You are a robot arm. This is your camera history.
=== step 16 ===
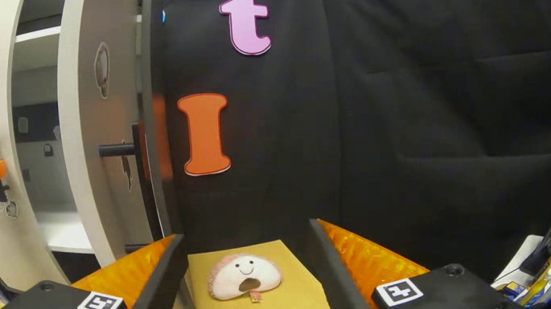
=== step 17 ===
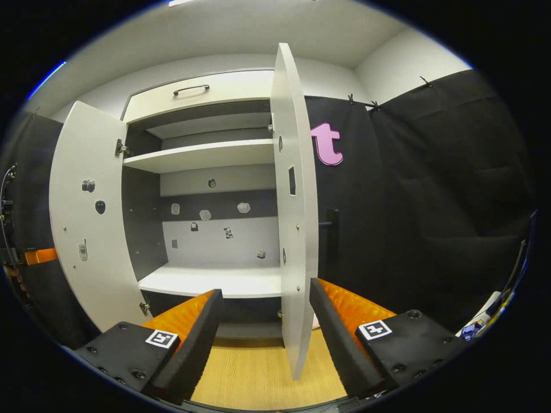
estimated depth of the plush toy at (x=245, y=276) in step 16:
65 cm
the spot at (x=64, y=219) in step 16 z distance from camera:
44 cm
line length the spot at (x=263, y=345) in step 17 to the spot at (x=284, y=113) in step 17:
79 cm
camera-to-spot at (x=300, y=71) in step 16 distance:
92 cm
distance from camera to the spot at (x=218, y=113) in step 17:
48 cm
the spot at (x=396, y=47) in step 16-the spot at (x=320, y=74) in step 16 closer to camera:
The spot at (x=396, y=47) in step 16
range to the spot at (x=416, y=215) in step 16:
80 cm
